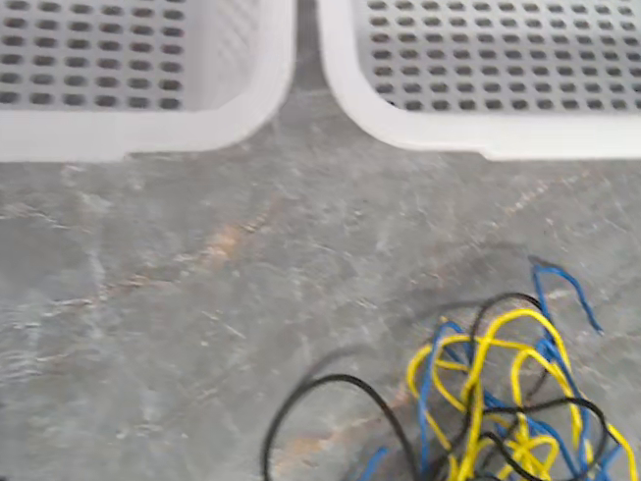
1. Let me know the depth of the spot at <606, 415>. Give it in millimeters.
363 millimeters
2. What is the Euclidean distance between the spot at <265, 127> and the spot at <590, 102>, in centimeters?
19.1 centimeters
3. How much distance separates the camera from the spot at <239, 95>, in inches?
9.7 inches
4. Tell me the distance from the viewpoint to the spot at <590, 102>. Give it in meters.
0.382 meters
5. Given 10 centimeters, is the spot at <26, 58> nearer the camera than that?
No
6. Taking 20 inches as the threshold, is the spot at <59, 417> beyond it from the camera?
No
